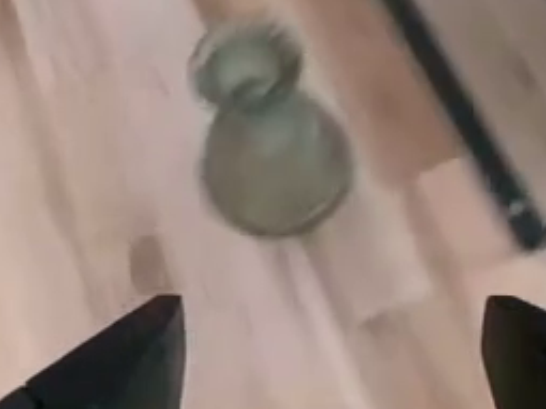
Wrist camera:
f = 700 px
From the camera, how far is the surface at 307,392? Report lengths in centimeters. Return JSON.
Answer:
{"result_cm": 28.4}
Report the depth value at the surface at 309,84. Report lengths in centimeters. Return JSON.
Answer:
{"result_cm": 33.2}
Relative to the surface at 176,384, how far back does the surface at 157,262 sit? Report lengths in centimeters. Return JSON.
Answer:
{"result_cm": 21.3}
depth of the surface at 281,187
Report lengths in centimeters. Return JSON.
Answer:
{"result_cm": 29.0}
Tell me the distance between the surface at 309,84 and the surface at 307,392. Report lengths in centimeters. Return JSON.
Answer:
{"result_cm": 14.3}
